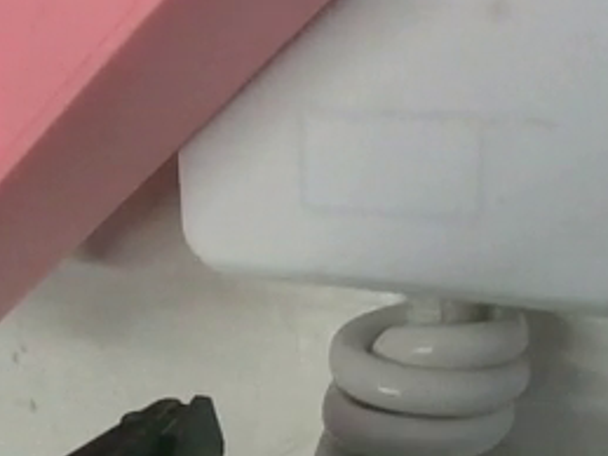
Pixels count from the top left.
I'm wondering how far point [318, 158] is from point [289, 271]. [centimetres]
1.8
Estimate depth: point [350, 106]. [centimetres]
14.5
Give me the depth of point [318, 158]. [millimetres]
149
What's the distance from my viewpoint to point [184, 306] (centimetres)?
20.8
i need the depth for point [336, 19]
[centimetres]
14.4
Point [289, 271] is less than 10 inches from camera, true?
Yes.
